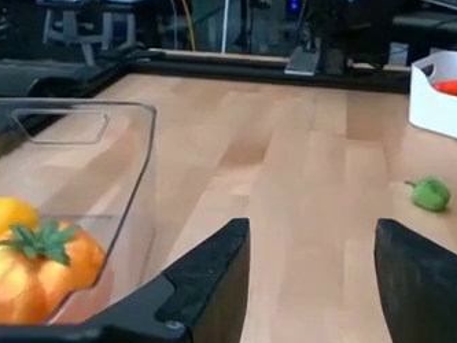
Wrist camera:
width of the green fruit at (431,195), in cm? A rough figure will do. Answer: 4 cm.
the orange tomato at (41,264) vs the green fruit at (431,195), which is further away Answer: The green fruit.
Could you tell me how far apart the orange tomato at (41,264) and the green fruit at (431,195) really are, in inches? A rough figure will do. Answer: 13 in.
